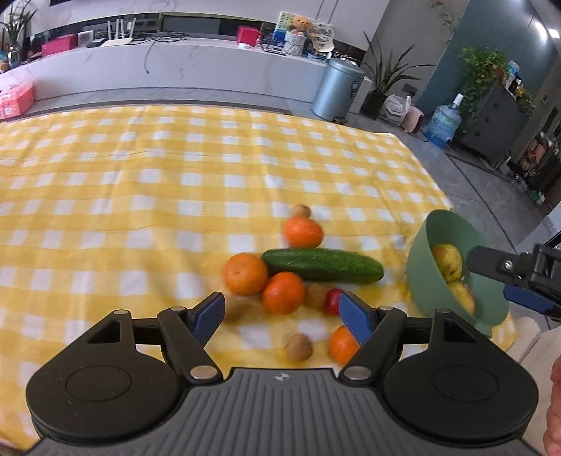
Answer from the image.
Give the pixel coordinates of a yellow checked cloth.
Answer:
(140, 175)
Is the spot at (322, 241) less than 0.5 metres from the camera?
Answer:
Yes
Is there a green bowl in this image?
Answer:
Yes
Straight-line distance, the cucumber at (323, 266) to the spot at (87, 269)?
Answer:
0.260 metres
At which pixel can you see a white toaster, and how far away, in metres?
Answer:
Not visible
